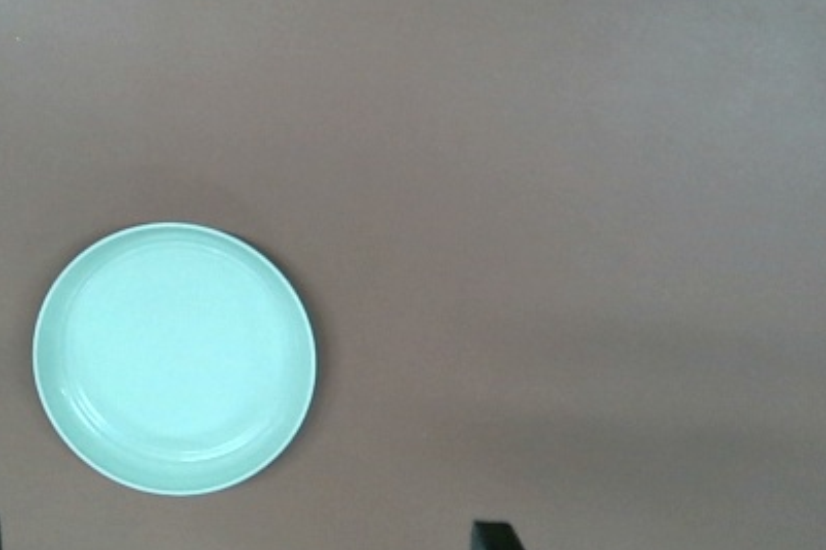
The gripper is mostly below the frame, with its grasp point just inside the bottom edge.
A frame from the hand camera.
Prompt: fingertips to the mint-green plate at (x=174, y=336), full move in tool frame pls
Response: 0.073 m to the left, 0.052 m down, 0.409 m forward

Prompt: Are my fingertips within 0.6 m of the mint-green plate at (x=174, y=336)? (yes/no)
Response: yes

